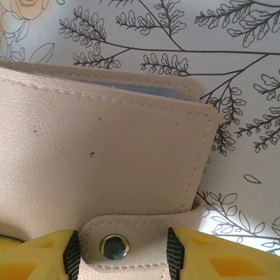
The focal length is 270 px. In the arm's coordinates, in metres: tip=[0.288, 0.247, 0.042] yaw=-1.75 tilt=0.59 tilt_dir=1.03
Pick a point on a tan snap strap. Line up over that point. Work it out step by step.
Tan snap strap: at (147, 242)
Going straight down, the gripper lands at: (123, 240)
Error right in the image ≈ 0.008 m
Error up in the image ≈ 0.000 m
Image right, in the arm's axes = (cos(yaw), sin(yaw)) = (cos(-1.75), sin(-1.75)) = (-0.178, -0.984)
Image up, in the arm's axes = (-sin(yaw), cos(yaw)) = (0.984, -0.178)
Move = error right × image right + error up × image up = 0.008 × (-0.178, -0.984) + 0.000 × (0.984, -0.178) = (-0.001, -0.008) m
New position = tip + move = (0.288, 0.247) + (-0.001, -0.008) = (0.287, 0.239) m
Distance to move = √((-0.001)² + (-0.008)²) = 0.008 m
Lined up before the move (within 0.02 m)? 0.008 < 0.02, so yes
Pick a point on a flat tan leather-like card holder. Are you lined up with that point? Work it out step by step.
Flat tan leather-like card holder: at (82, 158)
Going straight down, the gripper lands at: (123, 240)
Error right in the image ≈ -0.009 m
Error up in the image ≈ 0.030 m
Image right, in the arm's axes = (cos(yaw), sin(yaw)) = (cos(-1.75), sin(-1.75)) = (-0.178, -0.984)
Image up, in the arm's axes = (-sin(yaw), cos(yaw)) = (0.984, -0.178)
Move = error right × image right + error up × image up = -0.009 × (-0.178, -0.984) + 0.030 × (0.984, -0.178) = (0.031, 0.004) m
New position = tip + move = (0.288, 0.247) + (0.031, 0.004) = (0.319, 0.251) m
Distance to move = √(0.031² + 0.004²) = 0.031 m
Lined up (within 0.02 m)? 0.031 ≥ 0.02, so no
